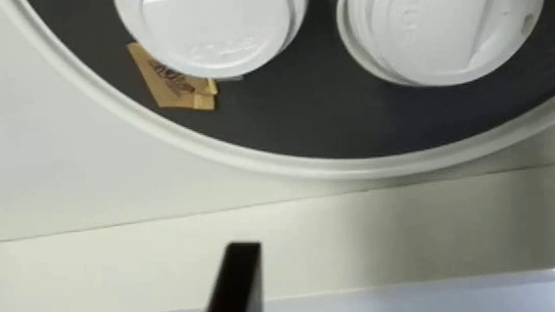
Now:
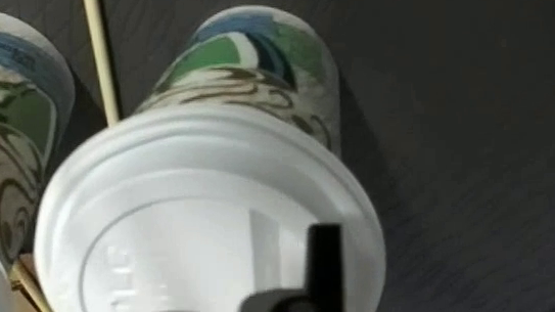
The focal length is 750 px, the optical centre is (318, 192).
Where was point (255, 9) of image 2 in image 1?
out of view
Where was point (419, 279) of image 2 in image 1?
hidden
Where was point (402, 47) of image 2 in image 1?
out of view
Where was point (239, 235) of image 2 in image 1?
out of view
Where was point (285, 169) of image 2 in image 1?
out of view
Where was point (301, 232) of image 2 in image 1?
out of view
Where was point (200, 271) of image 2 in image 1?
out of view
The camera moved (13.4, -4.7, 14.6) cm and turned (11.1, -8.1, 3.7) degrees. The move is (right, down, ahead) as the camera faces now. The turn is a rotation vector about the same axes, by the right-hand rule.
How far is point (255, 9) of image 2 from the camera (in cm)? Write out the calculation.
Same point in image 1: out of view, so can't triangulate
Depth by eye: about 27.4 cm
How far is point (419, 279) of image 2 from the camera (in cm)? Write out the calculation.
Same point in image 1: hidden, so can't triangulate
Depth by eye: about 36.4 cm
